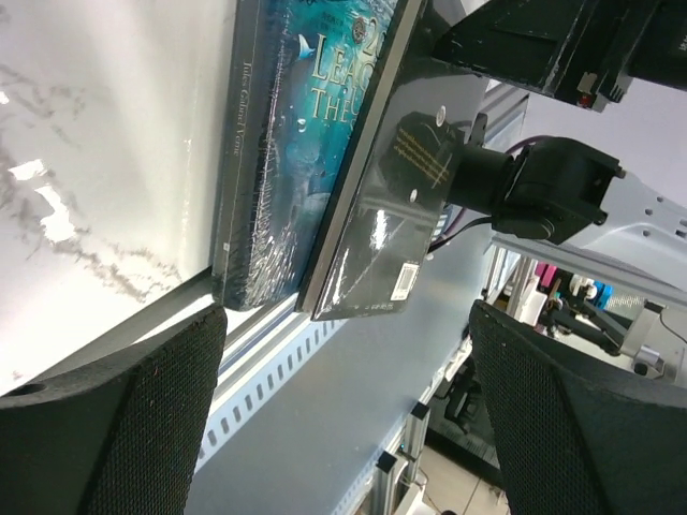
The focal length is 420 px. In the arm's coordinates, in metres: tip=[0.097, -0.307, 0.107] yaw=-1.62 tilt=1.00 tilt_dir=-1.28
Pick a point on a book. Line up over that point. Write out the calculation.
Book: at (304, 54)
Going straight down, the gripper lands at: (169, 231)
Error right in the picture ≈ 0.070 m
Error up in the picture ≈ 0.070 m
Picture right, in the arm's axes = (cos(yaw), sin(yaw)) = (cos(-1.62), sin(-1.62)) = (-0.049, -0.999)
Picture up, in the arm's axes = (-sin(yaw), cos(yaw)) = (0.999, -0.049)
Move = error right × picture right + error up × picture up = 0.070 × (-0.049, -0.999) + 0.070 × (0.999, -0.049) = (0.067, -0.073) m
New position = tip + move = (0.097, -0.307) + (0.067, -0.073) = (0.164, -0.380) m
Length of the move = √(0.067² + (-0.073)²) = 0.099 m
Lined up before moving (within 0.02 m)? 0.099 ≥ 0.02, so no
